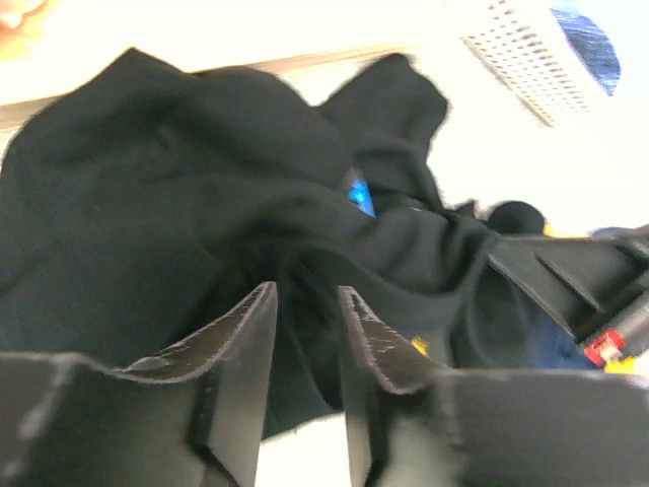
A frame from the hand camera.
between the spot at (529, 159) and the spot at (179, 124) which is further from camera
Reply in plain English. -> Comparing how far the spot at (529, 159) and the spot at (179, 124) are from the camera, the farther is the spot at (529, 159).
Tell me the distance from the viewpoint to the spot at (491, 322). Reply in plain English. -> The spot at (491, 322) sits 294 mm from the camera.
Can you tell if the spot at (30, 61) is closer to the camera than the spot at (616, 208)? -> yes
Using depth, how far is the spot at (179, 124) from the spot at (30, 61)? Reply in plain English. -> The vector from the spot at (179, 124) to the spot at (30, 61) has a length of 68 mm.
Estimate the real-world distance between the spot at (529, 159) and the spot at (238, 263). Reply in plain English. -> The distance separating the spot at (529, 159) and the spot at (238, 263) is roughly 485 mm.
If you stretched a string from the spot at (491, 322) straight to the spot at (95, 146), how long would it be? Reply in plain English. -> The spot at (491, 322) and the spot at (95, 146) sit about 273 mm from each other.
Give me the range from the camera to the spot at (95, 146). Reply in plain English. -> Seen from the camera, the spot at (95, 146) lies at a depth of 165 mm.
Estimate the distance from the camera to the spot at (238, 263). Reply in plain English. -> The range from the camera to the spot at (238, 263) is 178 mm.
